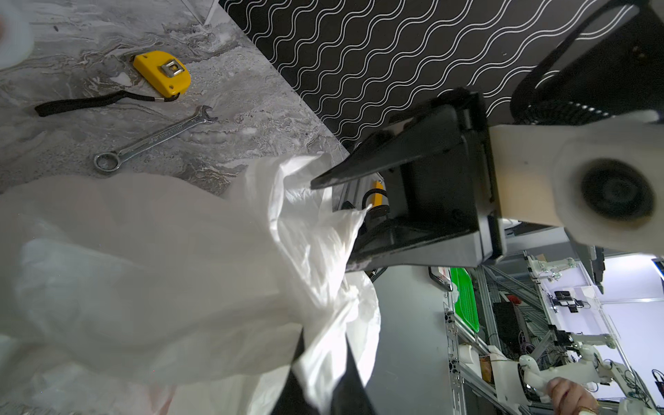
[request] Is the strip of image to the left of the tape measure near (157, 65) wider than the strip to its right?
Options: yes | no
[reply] no
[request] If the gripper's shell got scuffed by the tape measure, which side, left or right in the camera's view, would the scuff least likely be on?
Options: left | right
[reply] right
